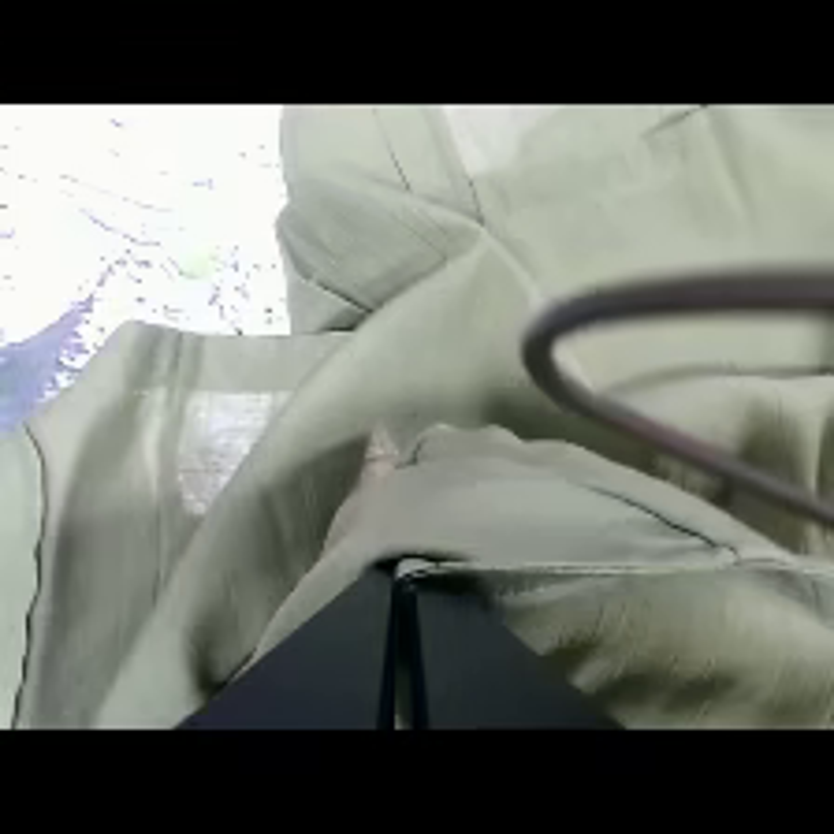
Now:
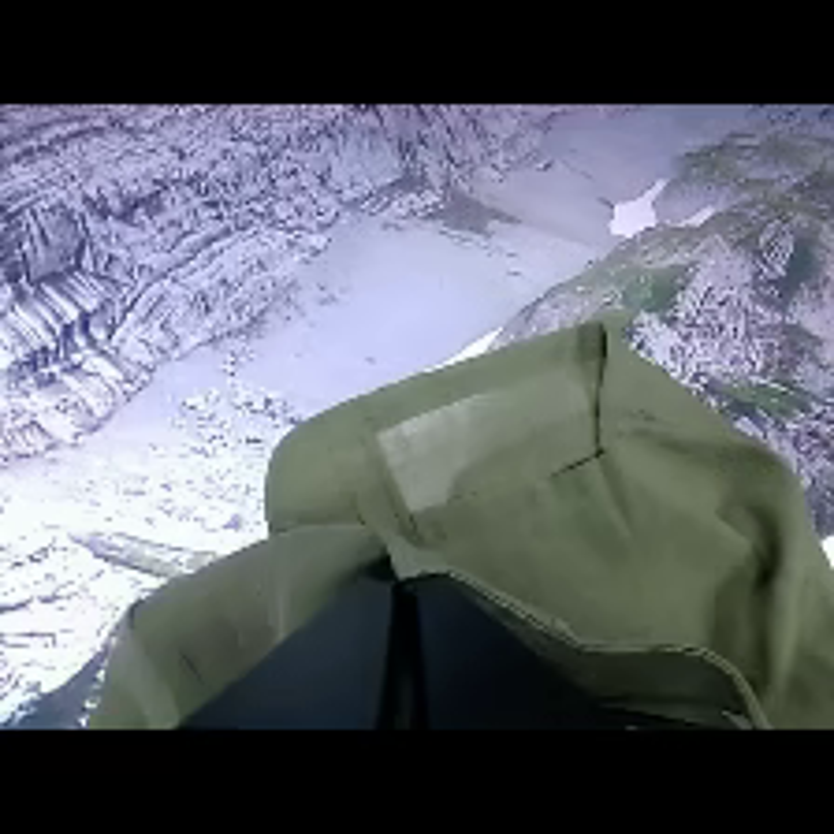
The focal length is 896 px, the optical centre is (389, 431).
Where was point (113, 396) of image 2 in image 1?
out of view
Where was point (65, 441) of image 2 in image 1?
out of view
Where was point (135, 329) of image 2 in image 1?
out of view
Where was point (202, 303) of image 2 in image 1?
out of view
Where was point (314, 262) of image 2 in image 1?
out of view
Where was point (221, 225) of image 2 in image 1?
out of view
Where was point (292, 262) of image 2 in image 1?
out of view
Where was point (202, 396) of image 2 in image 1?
out of view
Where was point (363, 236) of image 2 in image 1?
out of view
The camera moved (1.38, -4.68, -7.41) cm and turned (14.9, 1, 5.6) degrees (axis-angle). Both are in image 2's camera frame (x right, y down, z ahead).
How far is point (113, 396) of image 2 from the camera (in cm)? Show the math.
Match in image 1: out of view, so can't triangulate
Depth by eye ~ 38.3 cm
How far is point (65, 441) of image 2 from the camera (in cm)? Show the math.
Match in image 1: out of view, so can't triangulate
Depth by eye ~ 37.2 cm
